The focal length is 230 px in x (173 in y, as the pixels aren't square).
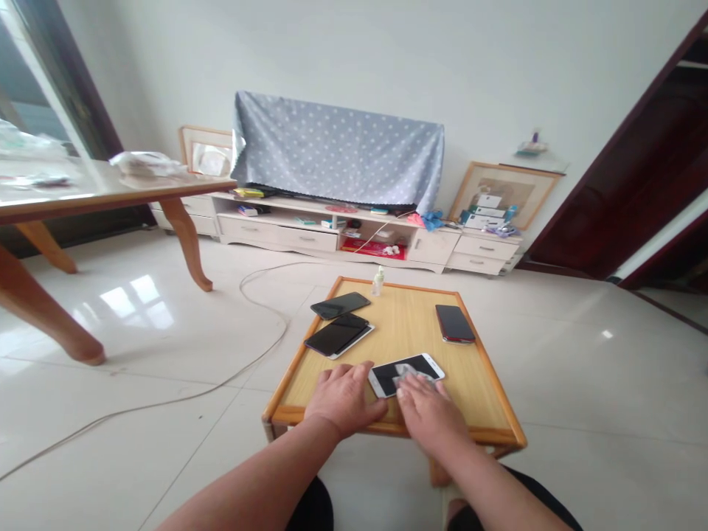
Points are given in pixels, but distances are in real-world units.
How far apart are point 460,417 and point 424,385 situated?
9.2 cm

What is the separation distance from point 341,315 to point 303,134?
1667mm

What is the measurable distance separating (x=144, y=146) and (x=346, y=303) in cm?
262.4

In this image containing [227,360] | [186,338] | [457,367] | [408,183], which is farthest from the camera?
[408,183]

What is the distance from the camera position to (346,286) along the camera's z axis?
78.8 cm

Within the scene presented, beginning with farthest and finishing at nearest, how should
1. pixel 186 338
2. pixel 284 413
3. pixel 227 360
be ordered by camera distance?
pixel 186 338 → pixel 227 360 → pixel 284 413

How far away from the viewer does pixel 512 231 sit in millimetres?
1626

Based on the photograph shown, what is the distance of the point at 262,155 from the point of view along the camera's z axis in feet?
5.81

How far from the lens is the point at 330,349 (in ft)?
1.64

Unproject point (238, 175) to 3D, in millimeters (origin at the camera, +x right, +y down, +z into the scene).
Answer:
(-836, -883, 1911)

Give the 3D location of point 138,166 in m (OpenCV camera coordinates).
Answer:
(-0.741, -0.457, 0.950)

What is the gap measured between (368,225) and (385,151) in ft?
2.33

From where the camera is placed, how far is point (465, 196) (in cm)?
183.9

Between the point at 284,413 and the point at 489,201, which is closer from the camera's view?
the point at 284,413

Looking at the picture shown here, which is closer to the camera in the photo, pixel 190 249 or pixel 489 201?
pixel 190 249

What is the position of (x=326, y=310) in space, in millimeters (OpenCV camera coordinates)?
(-69, 161, 635)

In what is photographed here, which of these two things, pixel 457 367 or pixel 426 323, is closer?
pixel 457 367

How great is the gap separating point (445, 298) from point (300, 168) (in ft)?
5.26

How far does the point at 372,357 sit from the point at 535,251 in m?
2.20

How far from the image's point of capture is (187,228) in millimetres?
1185

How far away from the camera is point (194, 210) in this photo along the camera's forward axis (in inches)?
78.52

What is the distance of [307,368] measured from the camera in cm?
46.8

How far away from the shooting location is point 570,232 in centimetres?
183.7
